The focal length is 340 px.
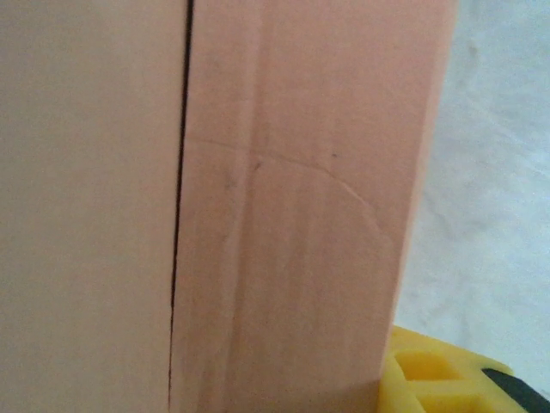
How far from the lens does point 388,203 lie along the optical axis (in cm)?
5.4

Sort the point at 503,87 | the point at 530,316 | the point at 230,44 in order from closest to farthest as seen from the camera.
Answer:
the point at 230,44
the point at 530,316
the point at 503,87

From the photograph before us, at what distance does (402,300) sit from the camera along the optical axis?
165 millimetres

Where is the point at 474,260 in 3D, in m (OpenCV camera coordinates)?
(0.092, 0.024, 0.151)

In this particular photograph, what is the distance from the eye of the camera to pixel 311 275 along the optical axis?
2.20 inches

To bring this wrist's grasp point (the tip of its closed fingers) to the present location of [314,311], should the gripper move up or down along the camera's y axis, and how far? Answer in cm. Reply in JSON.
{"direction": "up", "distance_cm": 1.8}

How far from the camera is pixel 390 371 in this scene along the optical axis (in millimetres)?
62

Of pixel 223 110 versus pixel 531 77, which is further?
pixel 531 77

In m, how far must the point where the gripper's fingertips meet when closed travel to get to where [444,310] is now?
0.10

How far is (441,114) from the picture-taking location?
0.562 ft

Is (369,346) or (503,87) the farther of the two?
(503,87)

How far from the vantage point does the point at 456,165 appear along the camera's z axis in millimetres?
162

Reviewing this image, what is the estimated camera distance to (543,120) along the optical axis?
5.75 inches

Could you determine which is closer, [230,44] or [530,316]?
[230,44]

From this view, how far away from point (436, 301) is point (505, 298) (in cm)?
2.7

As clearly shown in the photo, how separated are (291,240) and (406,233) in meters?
0.02

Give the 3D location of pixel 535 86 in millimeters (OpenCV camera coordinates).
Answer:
(119, -54, 150)

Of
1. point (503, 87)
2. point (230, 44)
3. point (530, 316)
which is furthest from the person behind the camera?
point (503, 87)

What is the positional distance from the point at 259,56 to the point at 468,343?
0.15 metres

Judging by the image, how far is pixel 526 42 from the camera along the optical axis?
0.510 ft

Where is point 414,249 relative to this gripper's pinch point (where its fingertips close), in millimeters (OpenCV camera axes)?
(71, -15, 74)

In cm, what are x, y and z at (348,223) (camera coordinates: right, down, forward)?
(1.3, 0.3, 5.4)

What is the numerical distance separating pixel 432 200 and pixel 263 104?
0.462 feet

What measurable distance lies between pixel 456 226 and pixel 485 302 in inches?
1.38

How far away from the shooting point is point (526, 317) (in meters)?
0.14

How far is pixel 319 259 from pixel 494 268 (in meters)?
0.13

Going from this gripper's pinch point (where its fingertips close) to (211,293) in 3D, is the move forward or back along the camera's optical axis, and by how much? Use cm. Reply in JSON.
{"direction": "back", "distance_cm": 3.5}
